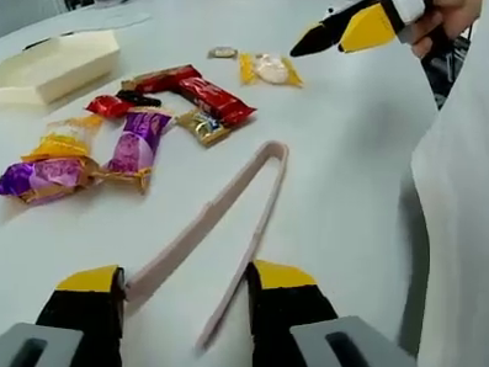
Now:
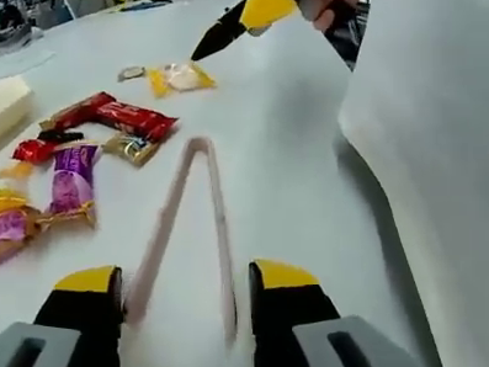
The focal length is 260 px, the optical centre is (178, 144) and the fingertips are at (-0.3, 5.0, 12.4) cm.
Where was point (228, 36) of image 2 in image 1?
[328, 40]
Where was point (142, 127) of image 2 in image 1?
[219, 109]
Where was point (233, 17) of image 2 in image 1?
[335, 24]
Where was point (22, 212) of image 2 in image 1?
[81, 162]
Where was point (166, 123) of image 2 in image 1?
[244, 112]
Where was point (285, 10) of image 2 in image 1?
[384, 39]
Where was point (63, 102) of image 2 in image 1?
[148, 66]
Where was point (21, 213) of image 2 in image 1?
[79, 162]
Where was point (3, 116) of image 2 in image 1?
[86, 67]
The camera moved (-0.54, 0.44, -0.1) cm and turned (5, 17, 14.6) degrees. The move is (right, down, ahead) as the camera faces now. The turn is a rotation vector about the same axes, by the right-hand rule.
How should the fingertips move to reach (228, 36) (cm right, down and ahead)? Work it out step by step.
Match in image 1: (328, 40)
Lens distortion: too large to triangulate
Estimated depth: about 23.8 cm
Right of the camera: about 4.9 cm
Down from the camera: about -10.7 cm
From the fingertips = (right, down, depth) - fingertips = (4.9, -10.7, 23.8) - (-0.3, 5.0, 12.4) = (5.2, -15.7, 11.4) cm
Between the fingers? no
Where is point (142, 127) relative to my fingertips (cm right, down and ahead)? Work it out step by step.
Match in image 1: (219, 109)
Lens distortion: small
Without the rotation = (219, 109) rotated by (-5, -17, -14.6) degrees = (135, 132)
Shift in x = 135 - 142 = -7 px, too small to triangulate
Estimated depth: about 22.1 cm
Right of the camera = (x - centre x) * depth / focal length = (142 - 178) * 22.1 / 260 = -3.1 cm
Down from the camera = (y - centre y) * depth / focal length = (127 - 144) * 22.1 / 260 = -1.4 cm
From the fingertips = (right, down, depth) - fingertips = (-3.1, -1.4, 22.1) - (-0.3, 5.0, 12.4) = (-2.8, -6.4, 9.7) cm
Between the fingers? no
